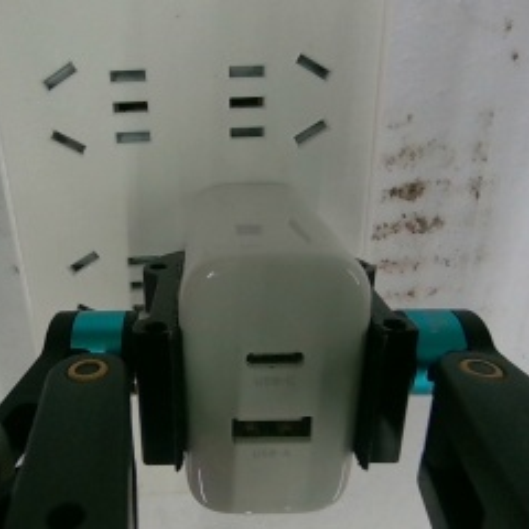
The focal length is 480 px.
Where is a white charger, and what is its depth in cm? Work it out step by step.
Location: (274, 292)
Opposite edges: (184, 348), (362, 348)
Span in the image = 362 - 184 = 178 px
Actual span ≈ 2.9 cm
Depth = focal length * actual span / span in the image = 480 * 2.9 / 178 = 7.8 cm
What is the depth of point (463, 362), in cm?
7.1
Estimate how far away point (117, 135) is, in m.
0.10
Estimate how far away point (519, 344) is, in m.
0.16
